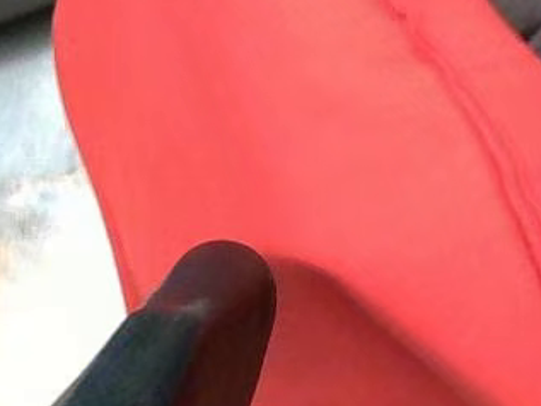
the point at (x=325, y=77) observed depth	4.7 in
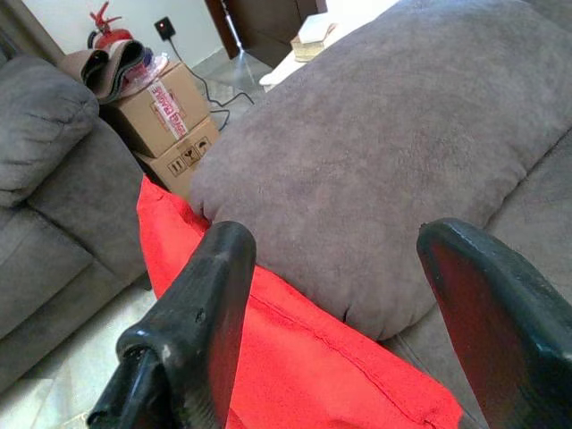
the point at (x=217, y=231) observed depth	3.6 in
